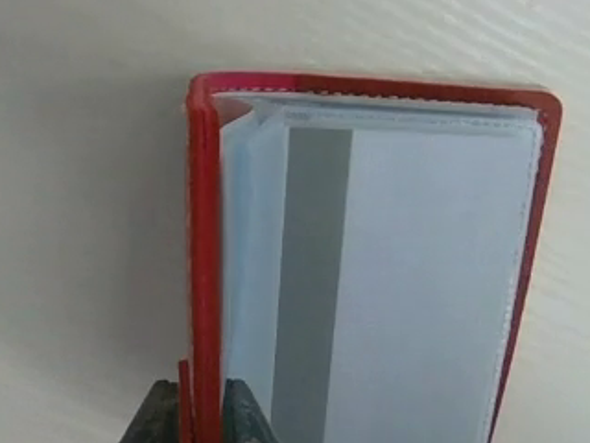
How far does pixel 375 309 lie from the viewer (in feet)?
0.579

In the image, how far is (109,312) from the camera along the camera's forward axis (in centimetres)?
19.3

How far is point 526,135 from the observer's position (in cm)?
16.9

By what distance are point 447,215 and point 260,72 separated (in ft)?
0.164

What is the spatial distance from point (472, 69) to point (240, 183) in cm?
5.8

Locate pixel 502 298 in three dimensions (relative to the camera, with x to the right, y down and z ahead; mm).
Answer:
(45, 17, 179)

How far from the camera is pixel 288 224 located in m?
0.168

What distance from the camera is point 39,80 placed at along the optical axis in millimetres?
176

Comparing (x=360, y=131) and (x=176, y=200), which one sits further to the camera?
(x=176, y=200)

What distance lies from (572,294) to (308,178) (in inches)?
2.98

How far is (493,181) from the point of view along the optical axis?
17.0 cm

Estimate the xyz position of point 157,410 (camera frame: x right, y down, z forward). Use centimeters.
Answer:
(-2.1, 2.9, 12.0)

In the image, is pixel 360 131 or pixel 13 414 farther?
pixel 13 414

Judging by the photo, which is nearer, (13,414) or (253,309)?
(253,309)

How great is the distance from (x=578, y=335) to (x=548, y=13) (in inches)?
3.02

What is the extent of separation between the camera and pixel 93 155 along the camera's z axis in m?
0.181

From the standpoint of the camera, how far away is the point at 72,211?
0.185 metres

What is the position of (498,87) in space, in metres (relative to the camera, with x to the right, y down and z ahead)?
(0.044, -0.029, 0.182)

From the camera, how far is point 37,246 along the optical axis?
187mm

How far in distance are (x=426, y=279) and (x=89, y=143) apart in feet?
0.267

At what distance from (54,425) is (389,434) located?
0.285 feet
